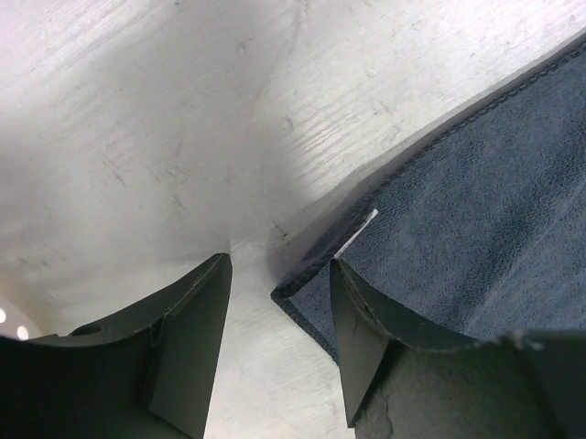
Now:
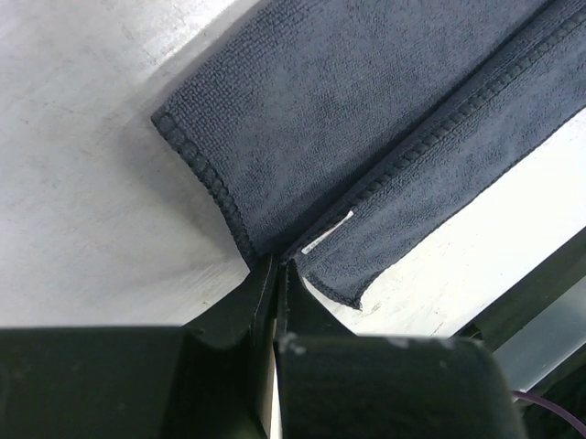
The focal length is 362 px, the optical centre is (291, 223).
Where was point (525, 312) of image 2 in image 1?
out of view
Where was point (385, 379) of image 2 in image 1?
on the gripper
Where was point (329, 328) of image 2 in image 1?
on the gripper
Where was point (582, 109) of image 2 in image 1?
out of view
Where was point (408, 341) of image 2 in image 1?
on the gripper
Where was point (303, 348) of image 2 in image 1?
on the gripper
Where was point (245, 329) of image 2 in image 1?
on the gripper
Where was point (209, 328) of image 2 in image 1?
on the gripper
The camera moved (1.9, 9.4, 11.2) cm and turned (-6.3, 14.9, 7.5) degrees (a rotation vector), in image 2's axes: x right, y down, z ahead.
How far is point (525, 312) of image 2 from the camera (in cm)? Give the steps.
Match in image 1: out of view, so can't triangulate
Depth ≈ 41.1 cm
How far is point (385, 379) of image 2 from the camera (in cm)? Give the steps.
Match in image 1: it moves with the camera, so can't triangulate
Depth ≈ 3.0 cm
